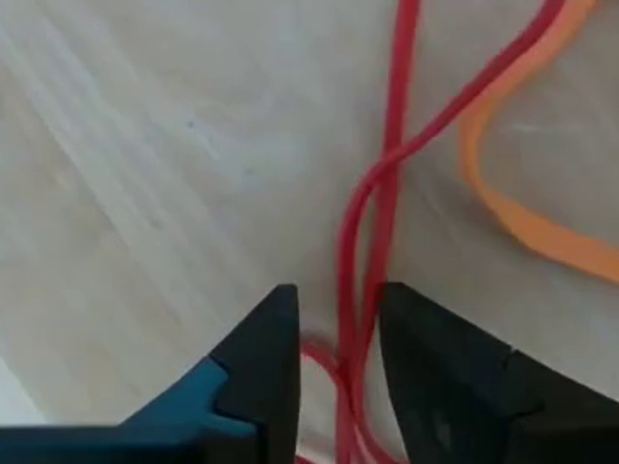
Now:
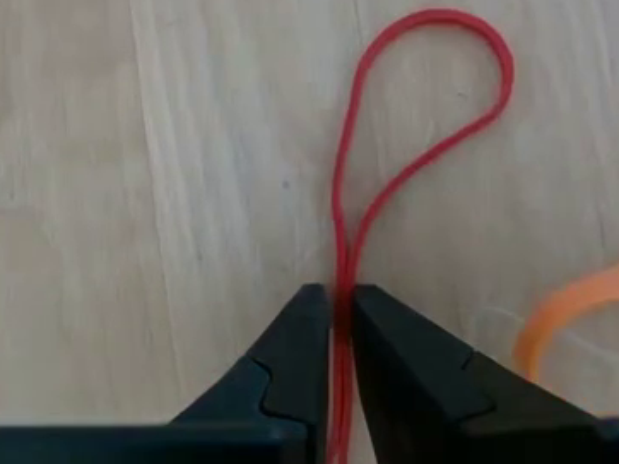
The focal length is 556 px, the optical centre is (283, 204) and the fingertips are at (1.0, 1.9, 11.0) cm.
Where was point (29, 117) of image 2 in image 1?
out of view
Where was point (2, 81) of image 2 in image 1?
out of view
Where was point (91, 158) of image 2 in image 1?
[34, 192]
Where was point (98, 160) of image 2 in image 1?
[40, 190]
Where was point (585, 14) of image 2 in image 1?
out of view
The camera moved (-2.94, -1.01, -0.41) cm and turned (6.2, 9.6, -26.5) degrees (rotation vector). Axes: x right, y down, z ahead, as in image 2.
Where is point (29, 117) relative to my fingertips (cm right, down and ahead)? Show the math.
Same point in image 1: out of view, so can't triangulate
Depth ≈ 11.7 cm
Right of the camera = (x - centre x) · depth / focal length = (29 - 283) · 11.7 / 556 = -5.3 cm
Down from the camera = (y - centre y) · depth / focal length = (117 - 204) · 11.7 / 556 = -1.8 cm
Offset = (right, down, depth) - fingertips = (-5.3, -1.8, 11.7) - (1.0, 1.9, 11.0) = (-6.3, -3.7, 0.7) cm
Is that point where the fingertips would close? no
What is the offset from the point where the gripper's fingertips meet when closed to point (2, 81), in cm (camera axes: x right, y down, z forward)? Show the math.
Same point in image 1: out of view, so can't triangulate
Depth ≈ 11.8 cm
Right of the camera = (x - centre x) · depth / focal length = (2 - 283) · 11.8 / 556 = -6.0 cm
Down from the camera = (y - centre y) · depth / focal length = (81 - 204) · 11.8 / 556 = -2.6 cm
Offset = (right, down, depth) - fingertips = (-6.0, -2.6, 11.8) - (1.0, 1.9, 11.0) = (-7.0, -4.5, 0.8) cm
Is that point where the fingertips would close? no
